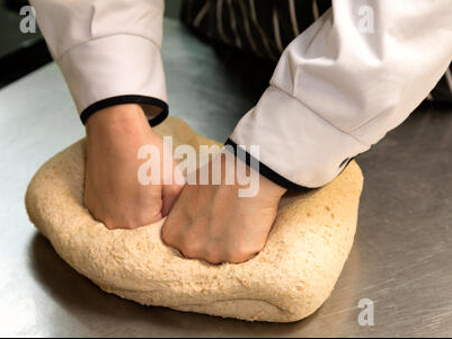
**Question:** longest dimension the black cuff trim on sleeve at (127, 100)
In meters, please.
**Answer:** About 0.095 m, I think.

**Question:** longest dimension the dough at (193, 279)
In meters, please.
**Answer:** About 0.338 m, I think.

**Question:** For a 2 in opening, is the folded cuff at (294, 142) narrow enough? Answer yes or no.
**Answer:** no

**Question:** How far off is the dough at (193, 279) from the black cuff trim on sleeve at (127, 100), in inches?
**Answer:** ~8.5 in

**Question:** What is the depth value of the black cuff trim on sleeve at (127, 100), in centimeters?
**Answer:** It's roughly 104.9 cm from the lens.

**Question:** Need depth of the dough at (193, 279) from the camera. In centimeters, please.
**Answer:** 99.2 cm.

